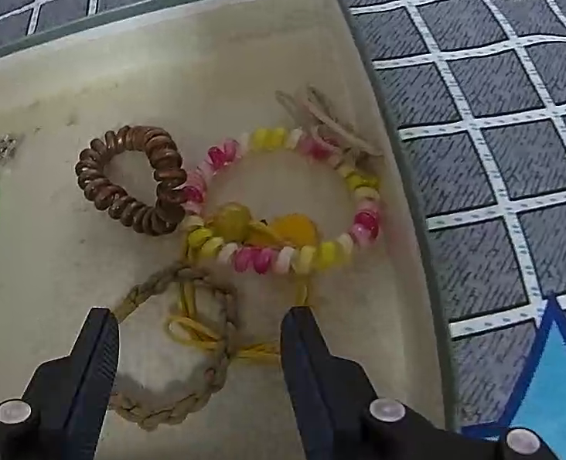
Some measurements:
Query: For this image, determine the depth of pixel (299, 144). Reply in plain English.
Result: Pixel (299, 144) sits about 0.182 m away.
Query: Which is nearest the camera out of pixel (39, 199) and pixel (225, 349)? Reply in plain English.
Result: The nearer one is pixel (225, 349).
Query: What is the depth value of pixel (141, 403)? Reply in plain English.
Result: Roughly 0.146 m from the viewpoint.
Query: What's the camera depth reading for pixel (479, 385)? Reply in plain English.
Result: I'd estimate 0.141 m.
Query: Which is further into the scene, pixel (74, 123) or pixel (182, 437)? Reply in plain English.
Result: That's pixel (74, 123).
